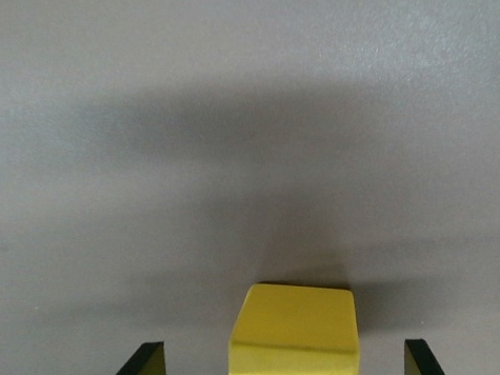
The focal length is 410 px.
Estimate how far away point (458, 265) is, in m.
0.19
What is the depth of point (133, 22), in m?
0.17
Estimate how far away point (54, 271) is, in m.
0.20
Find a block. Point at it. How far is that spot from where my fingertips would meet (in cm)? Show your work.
Where the fingertips would meet: at (285, 348), depth ~ 16.4 cm
Block: at (294, 340), depth ~ 15.4 cm
Forward = object depth - fingertip depth = 15.4 - 16.4 = -1.0 cm
Right of the fingertips ~ 0.4 cm
Down from the fingertips ~ -0.6 cm
Distance = sqrt(forward**2 + right**2 + down**2) = sqrt((-1.0)**2 + 0.4**2 + (-0.6)**2) = 1.2 cm
